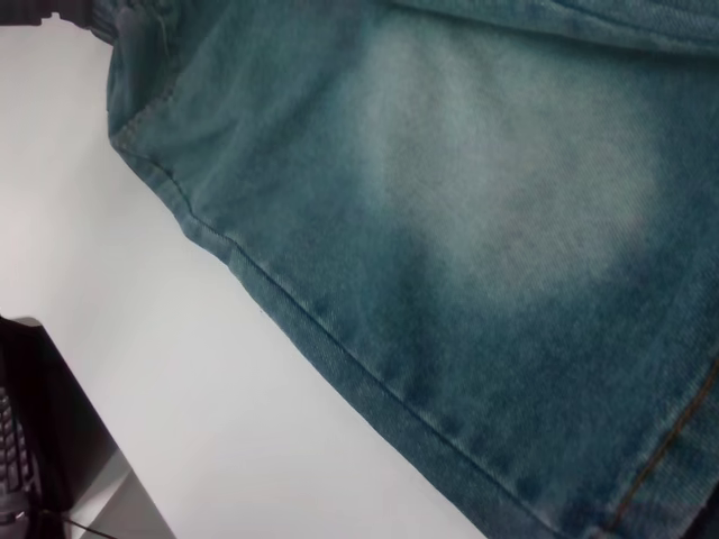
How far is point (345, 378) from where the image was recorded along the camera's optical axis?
28.1 centimetres

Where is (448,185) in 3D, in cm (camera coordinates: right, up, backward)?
(3.5, 3.6, -28.9)

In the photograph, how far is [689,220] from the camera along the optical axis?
221mm

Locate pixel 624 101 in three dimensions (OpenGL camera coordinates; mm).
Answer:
(95, 63, -253)

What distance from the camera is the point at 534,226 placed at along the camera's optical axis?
10.10 inches

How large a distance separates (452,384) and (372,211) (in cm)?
9.5

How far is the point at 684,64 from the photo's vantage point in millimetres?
243

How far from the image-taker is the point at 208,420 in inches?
12.84

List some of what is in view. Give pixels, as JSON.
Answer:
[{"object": "black keyboard", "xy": [14, 455]}]

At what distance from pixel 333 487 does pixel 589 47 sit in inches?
7.93

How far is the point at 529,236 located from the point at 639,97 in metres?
0.063

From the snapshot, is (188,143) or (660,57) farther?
(188,143)

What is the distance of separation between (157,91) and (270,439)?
0.273m

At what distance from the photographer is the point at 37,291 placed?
47.5cm

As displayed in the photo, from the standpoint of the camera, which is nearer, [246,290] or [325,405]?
[325,405]

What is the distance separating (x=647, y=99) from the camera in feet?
0.813

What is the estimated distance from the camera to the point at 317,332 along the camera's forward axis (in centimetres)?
29.9

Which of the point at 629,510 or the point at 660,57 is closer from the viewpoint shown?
the point at 629,510
